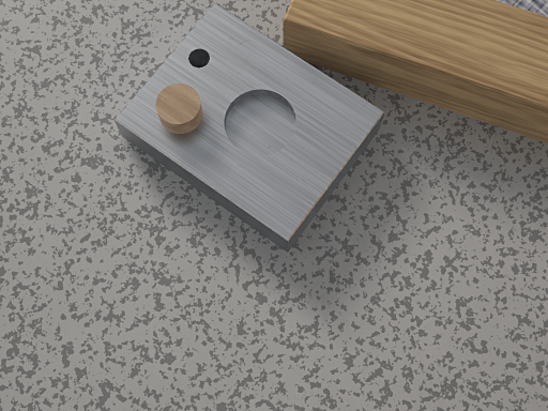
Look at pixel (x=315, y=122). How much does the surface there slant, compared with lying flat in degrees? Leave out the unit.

0

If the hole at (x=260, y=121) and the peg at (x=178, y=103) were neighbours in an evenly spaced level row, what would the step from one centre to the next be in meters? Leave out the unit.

0.03

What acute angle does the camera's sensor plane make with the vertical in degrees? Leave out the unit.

72

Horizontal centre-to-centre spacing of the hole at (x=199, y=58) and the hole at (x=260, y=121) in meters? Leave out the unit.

0.04

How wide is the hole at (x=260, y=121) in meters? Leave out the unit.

0.03

